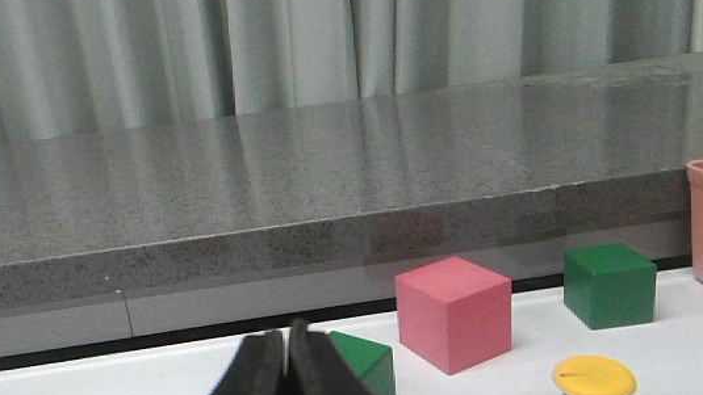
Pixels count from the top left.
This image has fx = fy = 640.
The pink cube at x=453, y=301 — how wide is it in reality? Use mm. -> The physical width of the pink cube at x=453, y=301 comes out to 82 millimetres.
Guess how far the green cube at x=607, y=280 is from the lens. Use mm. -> The camera sees the green cube at x=607, y=280 at a depth of 494 millimetres.
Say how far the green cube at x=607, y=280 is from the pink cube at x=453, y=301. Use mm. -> From the green cube at x=607, y=280 to the pink cube at x=453, y=301 it is 132 millimetres.
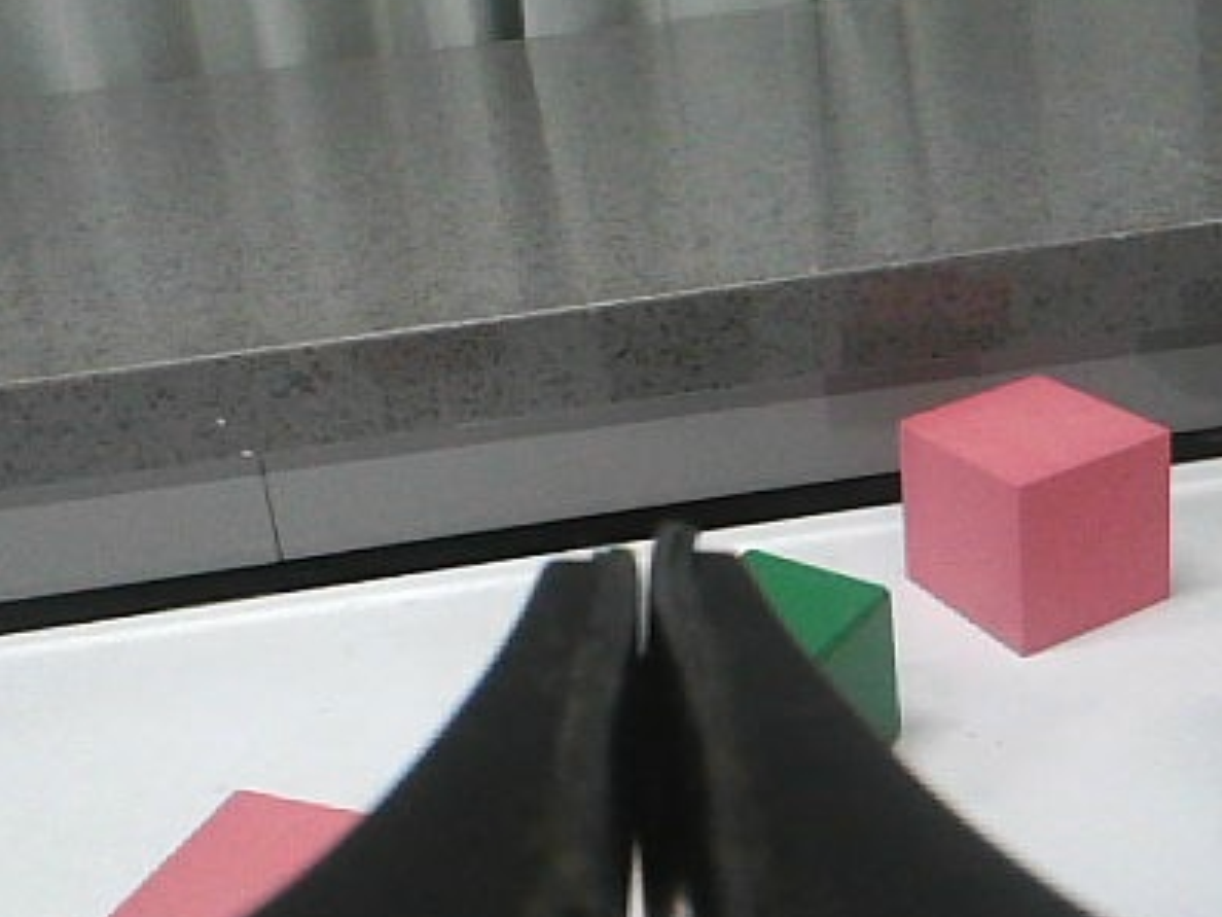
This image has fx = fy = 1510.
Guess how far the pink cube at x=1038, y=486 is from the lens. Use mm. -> The camera sees the pink cube at x=1038, y=486 at a depth of 456 millimetres.
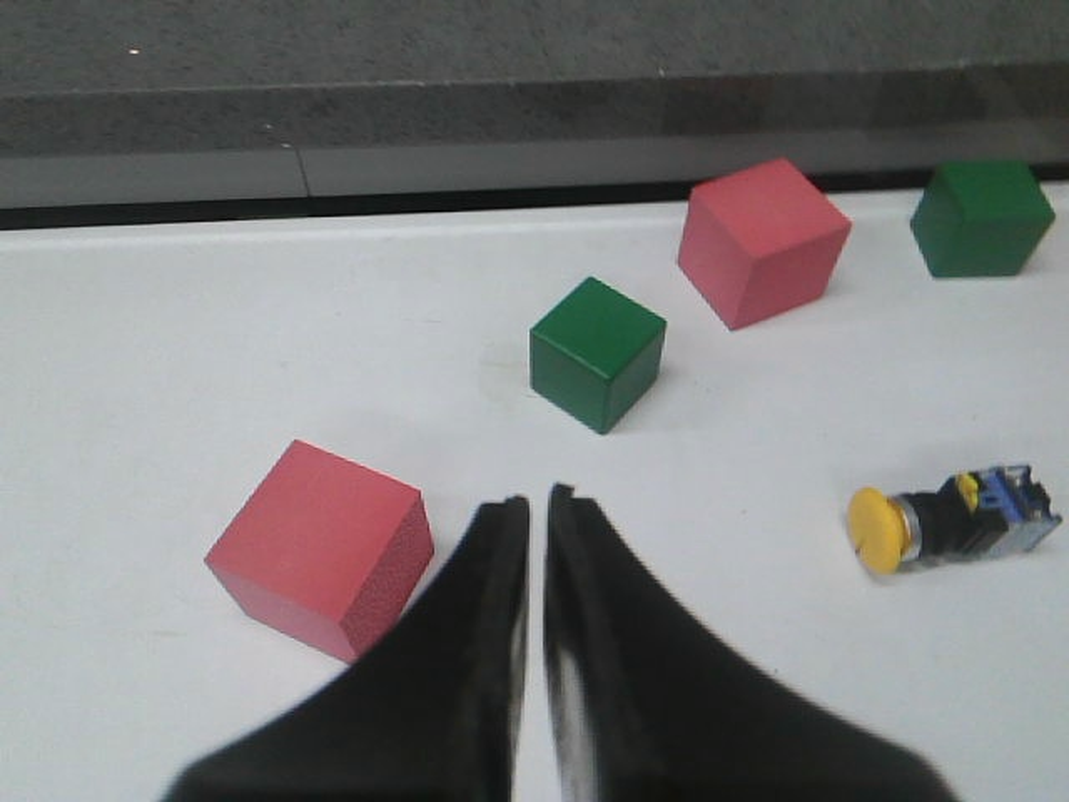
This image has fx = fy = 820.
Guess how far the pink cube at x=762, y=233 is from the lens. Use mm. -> The camera sees the pink cube at x=762, y=233 at a depth of 419 millimetres.
